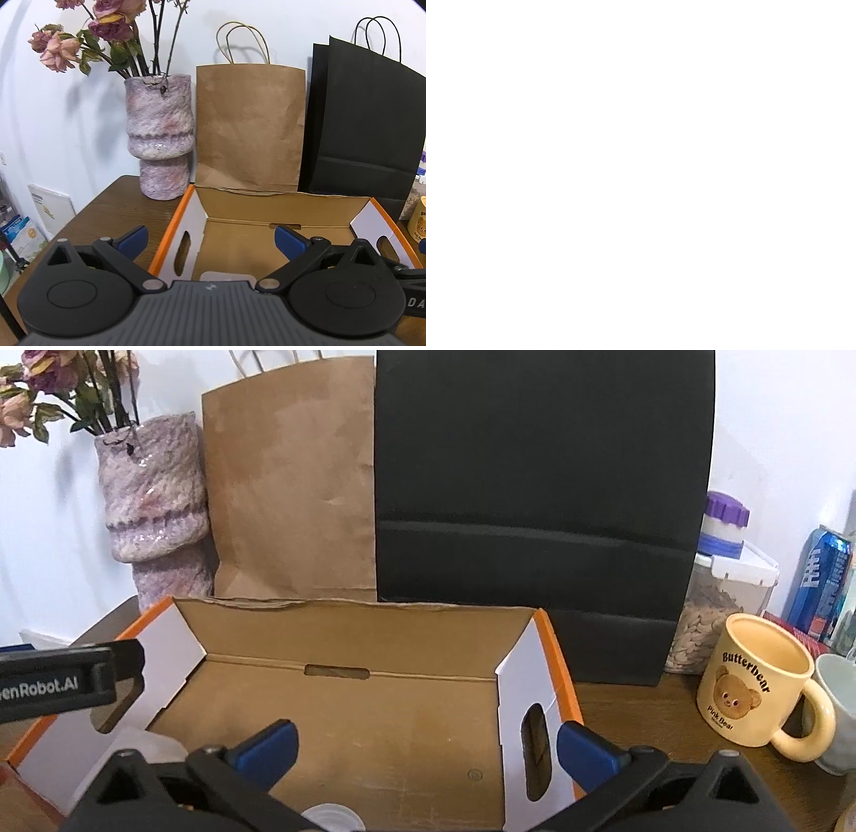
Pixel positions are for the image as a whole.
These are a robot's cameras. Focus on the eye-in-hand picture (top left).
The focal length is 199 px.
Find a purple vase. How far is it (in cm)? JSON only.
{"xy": [160, 136], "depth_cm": 32.5}
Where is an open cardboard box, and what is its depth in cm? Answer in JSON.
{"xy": [290, 205], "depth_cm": 31.1}
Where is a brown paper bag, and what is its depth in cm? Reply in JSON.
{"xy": [250, 128], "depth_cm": 34.5}
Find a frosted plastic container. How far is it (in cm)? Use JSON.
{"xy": [226, 276], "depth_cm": 20.0}
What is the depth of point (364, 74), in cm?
21.7
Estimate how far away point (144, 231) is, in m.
0.13
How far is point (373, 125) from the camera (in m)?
0.25
